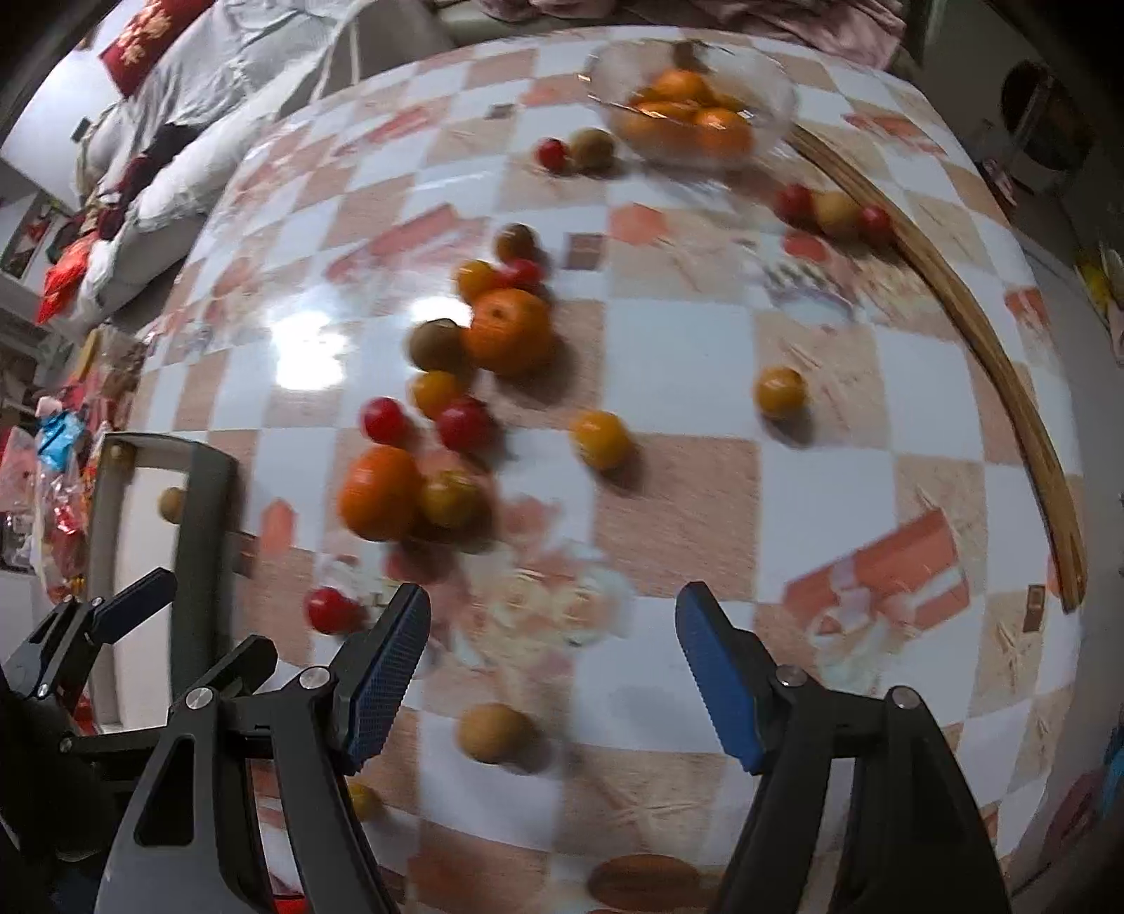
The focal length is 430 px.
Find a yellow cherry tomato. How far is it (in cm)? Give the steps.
Position in the image: (435, 388)
Opposite edges: (417, 407), (450, 373)
Span in the image = sqrt((450 - 417)^2 + (407 - 373)^2) = 47 px
Physical span ≈ 2.0 cm
Depth = focal length * physical span / span in the image = 430 * 2.0 / 47 = 18.3 cm
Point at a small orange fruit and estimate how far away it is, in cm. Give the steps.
Position in the image: (598, 436)
Opposite edges: (586, 411), (614, 467)
Span in the image = sqrt((614 - 586)^2 + (467 - 411)^2) = 63 px
Physical span ≈ 2.3 cm
Depth = focal length * physical span / span in the image = 430 * 2.3 / 63 = 15.7 cm
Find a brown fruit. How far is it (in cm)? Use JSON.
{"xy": [493, 734], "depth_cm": 13.6}
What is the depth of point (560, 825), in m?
0.14
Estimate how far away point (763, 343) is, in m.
0.17
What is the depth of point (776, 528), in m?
0.15
